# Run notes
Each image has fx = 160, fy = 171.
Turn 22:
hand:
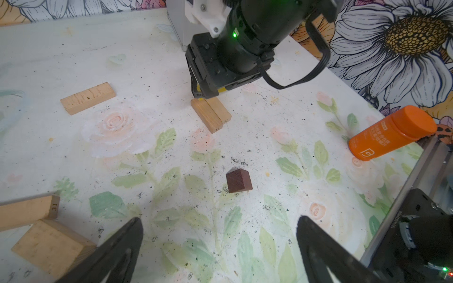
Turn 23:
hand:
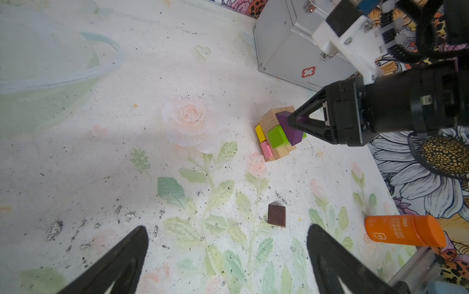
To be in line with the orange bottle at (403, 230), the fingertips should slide 352mm right.
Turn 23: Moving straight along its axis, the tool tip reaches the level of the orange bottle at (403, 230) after 155mm.
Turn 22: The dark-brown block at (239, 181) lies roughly 156mm from the fingertips.
